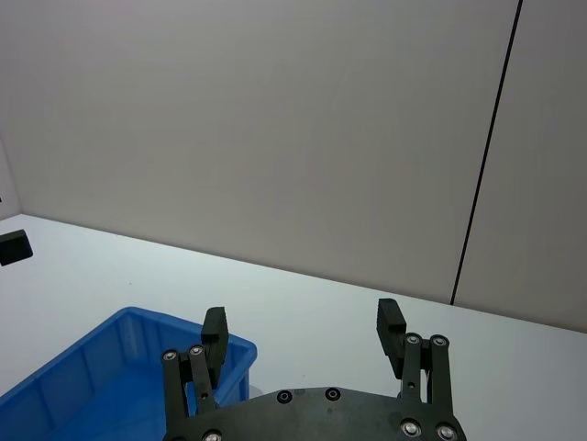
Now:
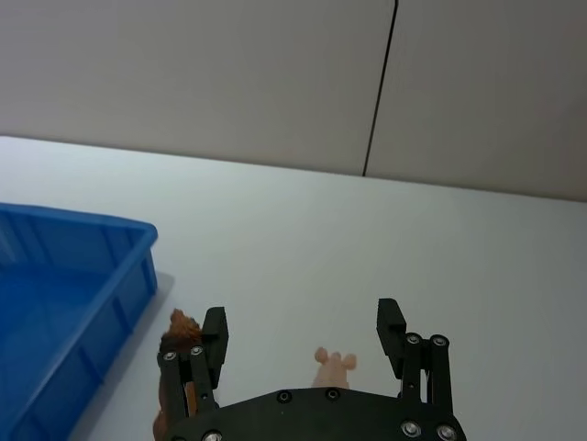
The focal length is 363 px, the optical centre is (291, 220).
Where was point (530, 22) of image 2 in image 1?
out of view
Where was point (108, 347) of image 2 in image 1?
out of view
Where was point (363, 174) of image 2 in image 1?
[451, 303]
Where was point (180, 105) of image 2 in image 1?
[282, 227]
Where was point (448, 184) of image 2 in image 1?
[548, 323]
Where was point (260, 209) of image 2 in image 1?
[346, 332]
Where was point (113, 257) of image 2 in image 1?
hidden
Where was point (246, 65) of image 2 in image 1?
[343, 199]
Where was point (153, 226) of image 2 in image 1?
[254, 345]
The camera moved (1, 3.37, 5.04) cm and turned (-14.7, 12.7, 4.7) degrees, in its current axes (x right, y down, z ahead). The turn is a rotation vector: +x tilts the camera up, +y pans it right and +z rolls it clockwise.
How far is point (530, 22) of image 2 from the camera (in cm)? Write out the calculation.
In image 1: out of view, so can't triangulate
Depth ≈ 41.9 cm
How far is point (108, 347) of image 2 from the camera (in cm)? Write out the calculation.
In image 1: out of view, so can't triangulate
Depth ≈ 28.3 cm
